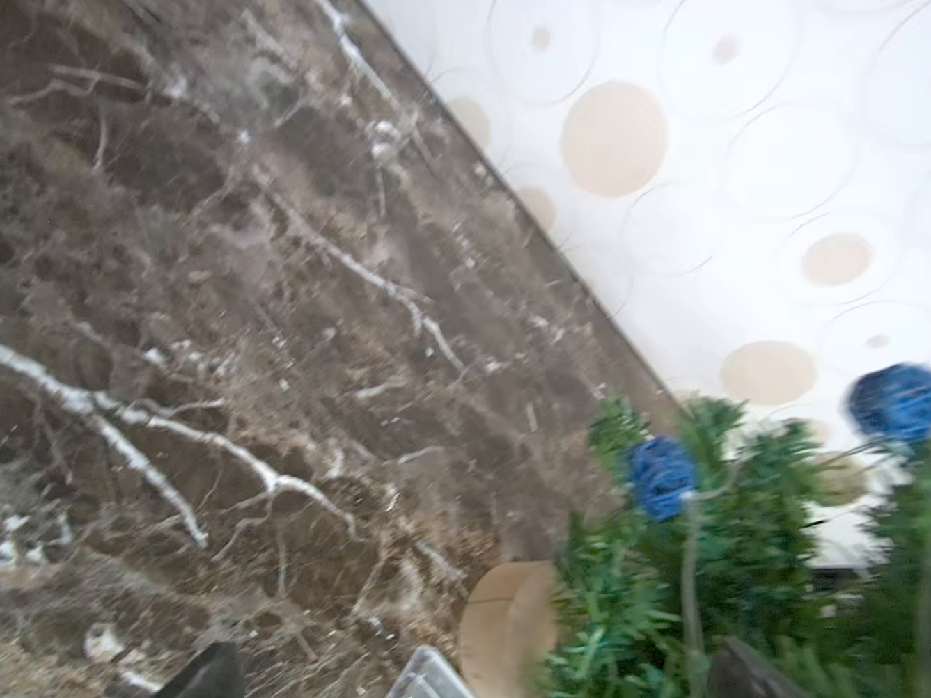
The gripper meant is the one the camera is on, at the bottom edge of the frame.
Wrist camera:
the blue ball near x=903, y=400 side-to-side offset relative to the gripper (metres) = 0.14 right
end effector to the blue ball near x=903, y=400 axial (metres) = 0.08
